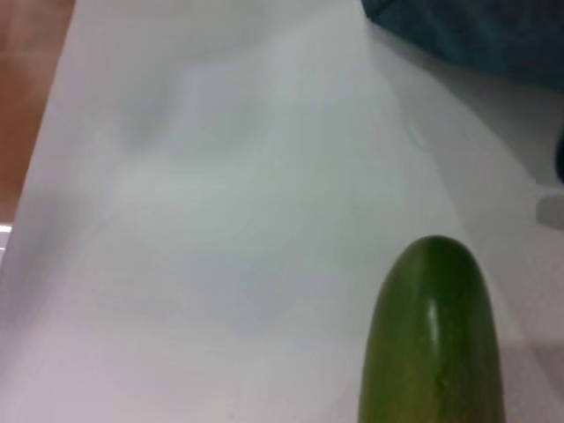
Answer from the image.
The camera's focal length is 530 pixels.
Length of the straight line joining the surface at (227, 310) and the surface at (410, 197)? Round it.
approximately 8 centimeters
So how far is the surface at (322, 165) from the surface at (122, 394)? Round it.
approximately 11 centimeters
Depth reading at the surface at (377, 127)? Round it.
approximately 22 centimeters
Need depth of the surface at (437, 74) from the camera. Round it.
approximately 23 centimeters
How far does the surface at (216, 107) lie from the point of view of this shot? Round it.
approximately 22 centimeters
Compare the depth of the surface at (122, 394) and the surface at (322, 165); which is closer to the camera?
the surface at (122, 394)
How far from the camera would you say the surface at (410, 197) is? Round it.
approximately 21 centimeters
